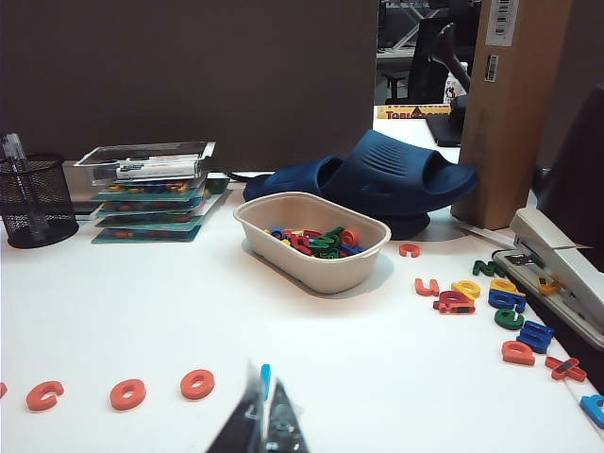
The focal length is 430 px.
If I'm looking through this camera, how far away is point 103,123 in centimeters?
Answer:
69.2 cm.
What depth does the camera see point 549,97 at in centimeters?
Answer:
50.0 cm.
Report the depth value at point 260,399. [centimeters]
Answer:
30.9 cm.
How far is point 326,389 from me, looking through this camera in centimeters?
Answer:
31.9 cm.
Would you say point 90,202 sits under 50 cm away from the camera?
Answer:
No.
Depth reading at point 465,292 in centimeters?
Answer:
42.1 cm.
Along the viewing direction, how far away is point 190,331 in centimeters?
Answer:
38.2 cm.
